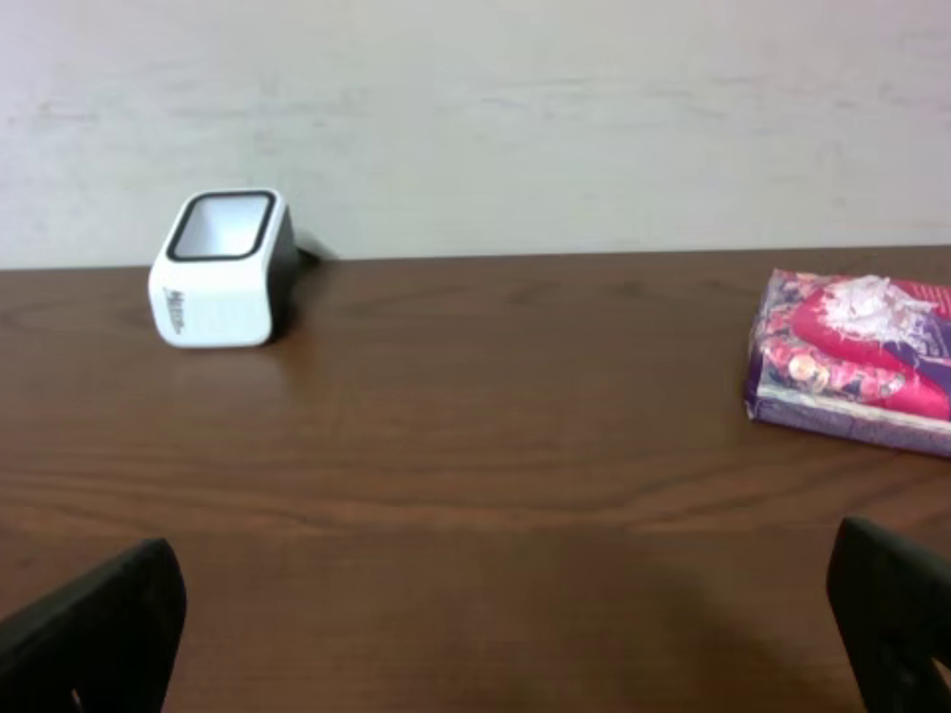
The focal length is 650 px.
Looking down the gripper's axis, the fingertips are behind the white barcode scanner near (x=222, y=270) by 359 mm.
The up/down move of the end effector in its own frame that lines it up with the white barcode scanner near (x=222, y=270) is 62 mm down.
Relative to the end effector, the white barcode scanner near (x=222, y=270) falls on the left.
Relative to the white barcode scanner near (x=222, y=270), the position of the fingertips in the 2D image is lower.
